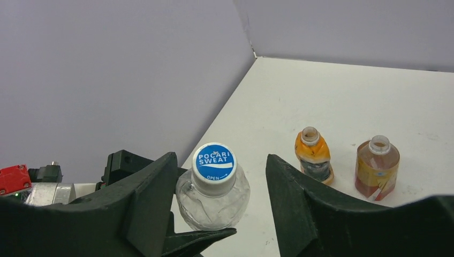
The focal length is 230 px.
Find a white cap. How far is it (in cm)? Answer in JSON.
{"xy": [213, 175], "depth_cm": 14.3}
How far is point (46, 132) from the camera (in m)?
0.466
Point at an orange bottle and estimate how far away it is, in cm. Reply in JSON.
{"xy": [311, 146], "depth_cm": 41.5}
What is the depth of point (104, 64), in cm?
51.8
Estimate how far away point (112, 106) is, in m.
0.556
